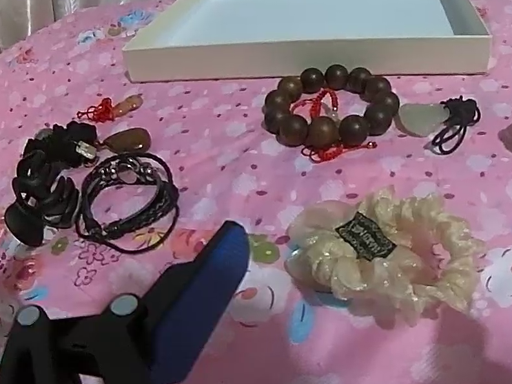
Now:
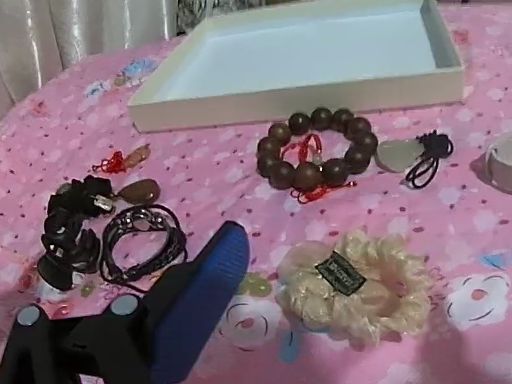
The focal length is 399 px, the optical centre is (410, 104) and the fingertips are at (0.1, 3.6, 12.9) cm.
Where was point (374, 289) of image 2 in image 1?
[405, 257]
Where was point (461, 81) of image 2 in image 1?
[488, 50]
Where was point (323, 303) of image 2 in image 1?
[356, 268]
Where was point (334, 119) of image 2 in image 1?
[350, 78]
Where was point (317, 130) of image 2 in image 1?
[331, 88]
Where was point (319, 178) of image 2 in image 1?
[335, 135]
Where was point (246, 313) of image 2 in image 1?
[248, 282]
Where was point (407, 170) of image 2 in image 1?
[432, 134]
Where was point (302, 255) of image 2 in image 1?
[318, 215]
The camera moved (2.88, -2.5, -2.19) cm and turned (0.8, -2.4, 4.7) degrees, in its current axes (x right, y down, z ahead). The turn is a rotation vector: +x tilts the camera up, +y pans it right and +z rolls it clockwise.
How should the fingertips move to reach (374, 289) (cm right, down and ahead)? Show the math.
In image 1: (405, 257)
Lens distortion: noticeable, but triangulation still works here
With the camera's turn undone = (405, 257) rotated by (-0.8, 2.4, -4.7) degrees = (435, 263)
Shift in x = 435 - 374 = 61 px
Pixels from centre = 435 - 410 = 25 px
Depth = (focal length * move right - pixels from centre * move ahead) / shift = (399 * 2.88 - 25 * (-2.19)) / 61 = (1149.12 - (-54.75)) / 61 = 1203.87 / 61 = 19.7 cm
Right of the camera: about -1.9 cm
Down from the camera: about 9.9 cm
From the fingertips = (right, down, depth) - fingertips = (-1.9, 9.9, 19.7) - (0.1, 3.6, 12.9) = (-2.0, 6.3, 6.8) cm
Is that point where the fingertips would close? no
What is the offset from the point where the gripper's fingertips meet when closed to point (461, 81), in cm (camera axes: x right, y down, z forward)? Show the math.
In image 1: (488, 50)
Lens distortion: small
With the camera's turn undone = (488, 50) rotated by (-0.8, 2.4, -4.7) degrees = (501, 48)
Shift in x = 501 - 461 = 40 px
Pixels from centre = 501 - 410 = 91 px
Depth = (focal length * move right - pixels from centre * move ahead) / shift = (399 * 2.88 - 91 * (-2.19)) / 40 = (1149.12 - (-199.29)) / 40 = 1348.41 / 40 = 33.7 cm
Right of the camera = (x - centre x) * depth / focal length = (461 - 410) * 33.7 / 399 = 4.3 cm
Down from the camera = (y - centre y) * depth / focal length = (81 - 104) * 33.7 / 399 = -1.9 cm
From the fingertips = (right, down, depth) - fingertips = (4.3, -1.9, 33.7) - (0.1, 3.6, 12.9) = (4.2, -5.5, 20.8) cm
Is that point where the fingertips would close? no
